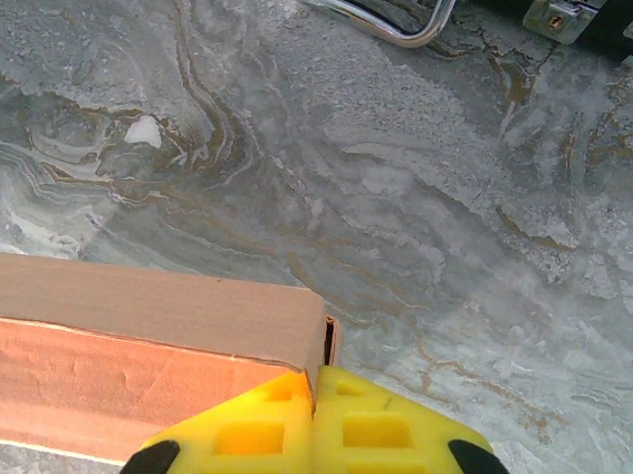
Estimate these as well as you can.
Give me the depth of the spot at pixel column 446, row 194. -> Its depth is about 0.216 m.
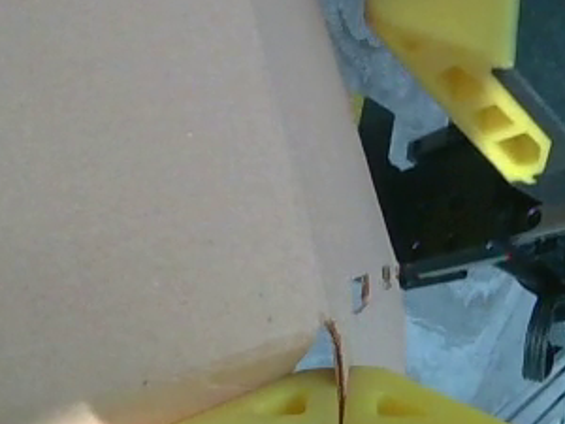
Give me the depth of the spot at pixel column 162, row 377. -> Its depth is about 0.091 m.
